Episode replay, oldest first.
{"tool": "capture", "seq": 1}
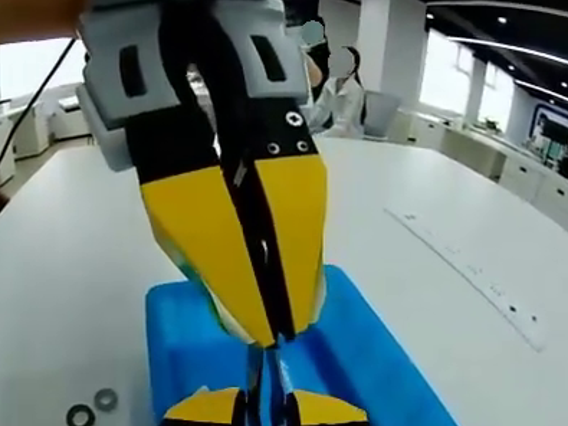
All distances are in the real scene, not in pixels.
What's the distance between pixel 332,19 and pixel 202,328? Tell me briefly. Somewhere around 500.7 cm.
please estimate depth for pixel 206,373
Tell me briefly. Close to 16.1 cm.
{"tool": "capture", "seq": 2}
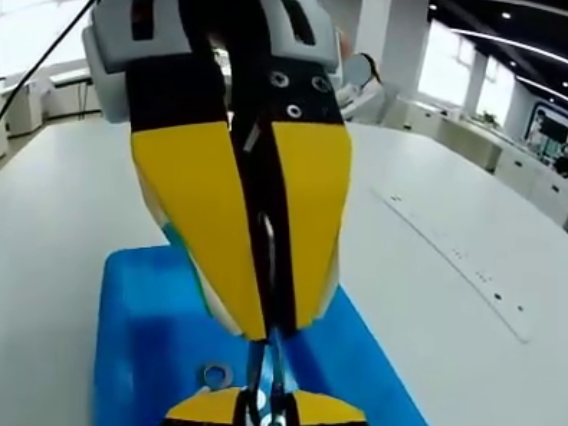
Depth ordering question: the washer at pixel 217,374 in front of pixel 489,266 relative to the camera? yes
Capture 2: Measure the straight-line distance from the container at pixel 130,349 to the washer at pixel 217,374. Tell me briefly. About 5.3 cm, straight-line.
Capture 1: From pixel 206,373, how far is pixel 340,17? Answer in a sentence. That's roughly 509.3 cm.
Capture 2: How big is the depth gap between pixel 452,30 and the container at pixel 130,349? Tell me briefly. About 394.6 cm.
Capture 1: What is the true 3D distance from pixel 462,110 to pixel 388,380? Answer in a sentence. They're about 609.3 cm apart.
